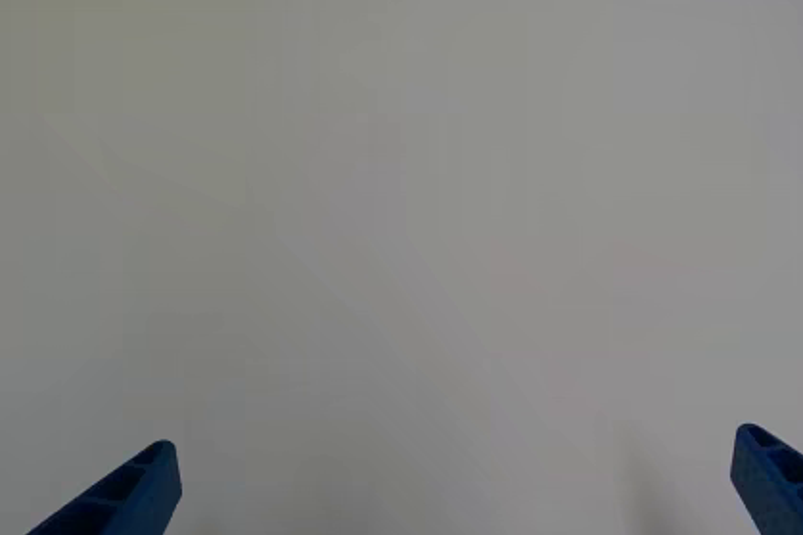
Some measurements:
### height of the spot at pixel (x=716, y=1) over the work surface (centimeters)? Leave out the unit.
0

